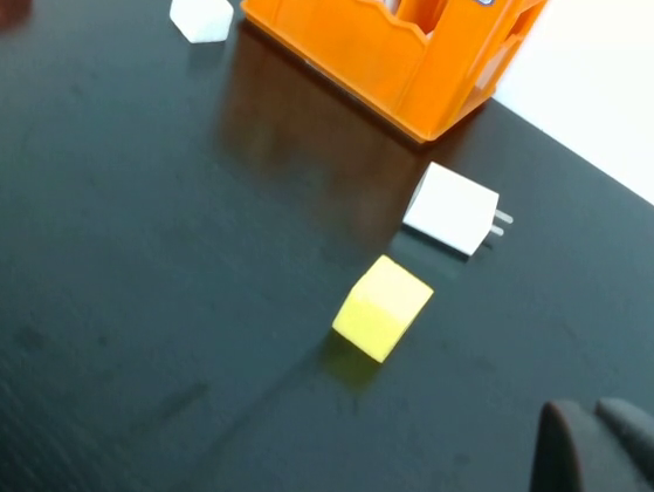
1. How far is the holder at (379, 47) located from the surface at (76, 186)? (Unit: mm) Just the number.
262
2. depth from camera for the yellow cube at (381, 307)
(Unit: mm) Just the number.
378
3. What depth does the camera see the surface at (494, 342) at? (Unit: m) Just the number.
0.445
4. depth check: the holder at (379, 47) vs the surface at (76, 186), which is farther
holder at (379, 47)
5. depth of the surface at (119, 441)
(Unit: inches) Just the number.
12.3
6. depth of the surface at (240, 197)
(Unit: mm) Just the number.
448
